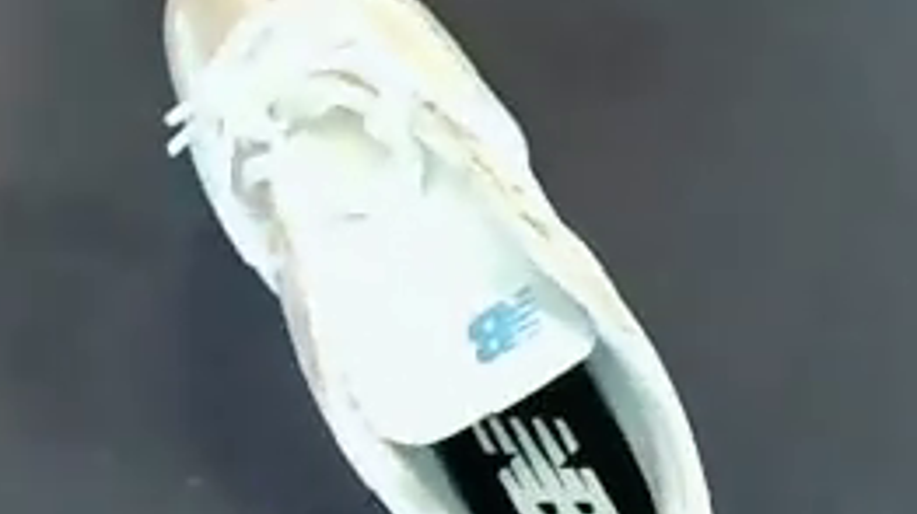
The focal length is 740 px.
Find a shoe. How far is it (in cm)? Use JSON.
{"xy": [484, 375], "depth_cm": 18.4}
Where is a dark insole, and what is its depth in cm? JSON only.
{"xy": [554, 487], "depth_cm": 23.9}
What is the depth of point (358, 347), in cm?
18.3
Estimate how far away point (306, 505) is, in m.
0.268
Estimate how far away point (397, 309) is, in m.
0.186
